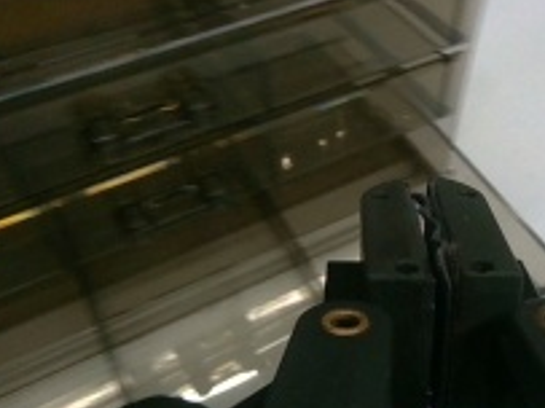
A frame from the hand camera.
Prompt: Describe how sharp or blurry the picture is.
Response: The picture is rather blurry, especially in the background.

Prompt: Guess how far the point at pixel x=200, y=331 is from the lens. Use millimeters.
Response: ~217 millimetres

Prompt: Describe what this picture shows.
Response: A black gripper is in front of glossy, see-through panels or shelves with brownish tones and light reflections, beside a white surface on the right.

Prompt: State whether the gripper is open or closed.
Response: The gripper looks closed, with its two fingers nearly touching.

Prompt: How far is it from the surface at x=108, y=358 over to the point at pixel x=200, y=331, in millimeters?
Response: ~32 millimetres

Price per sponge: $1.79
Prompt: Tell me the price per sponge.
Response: The price is $1.79 per sponge.

